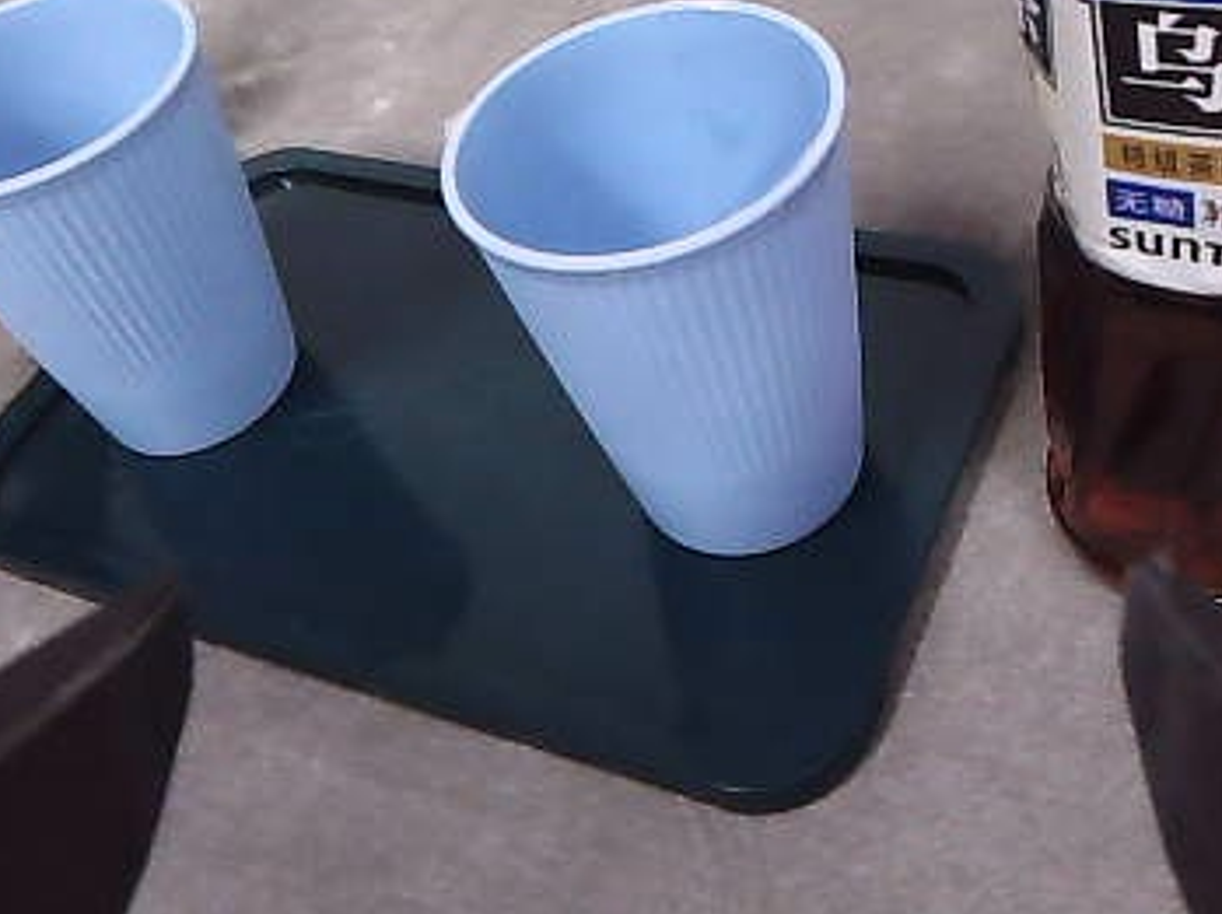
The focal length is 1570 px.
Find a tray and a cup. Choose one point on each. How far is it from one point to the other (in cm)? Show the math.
Tray: pixel (421, 537), depth ≈ 38.8 cm
Cup: pixel (54, 106), depth ≈ 41.6 cm
Offset across the image ≈ 14.8 cm
Depth offset = 41.6 − 38.8 = 2.8 cm
Total distance = √(offset across the image² + depth offset²) = √(14.8² + 2.8²) = 15.1 cm
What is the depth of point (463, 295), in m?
0.45
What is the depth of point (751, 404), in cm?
32.1
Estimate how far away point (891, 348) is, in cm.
39.8
